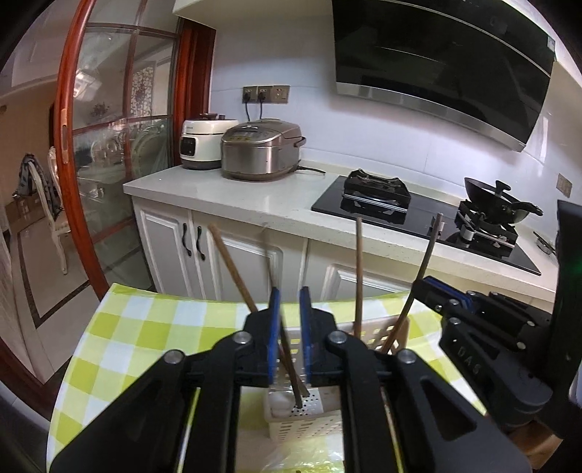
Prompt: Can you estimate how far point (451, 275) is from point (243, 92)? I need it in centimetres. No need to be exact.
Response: Estimated: 119 centimetres.

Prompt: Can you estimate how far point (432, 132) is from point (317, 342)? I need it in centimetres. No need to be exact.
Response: Estimated: 104 centimetres.

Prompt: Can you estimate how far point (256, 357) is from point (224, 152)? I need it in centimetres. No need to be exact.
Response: Estimated: 78 centimetres.

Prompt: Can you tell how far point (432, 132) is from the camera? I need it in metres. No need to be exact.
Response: Approximately 0.76 metres.

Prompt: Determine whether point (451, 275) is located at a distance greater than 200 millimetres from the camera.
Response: Yes.

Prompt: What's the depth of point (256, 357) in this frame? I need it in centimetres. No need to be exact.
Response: Around 7 centimetres.

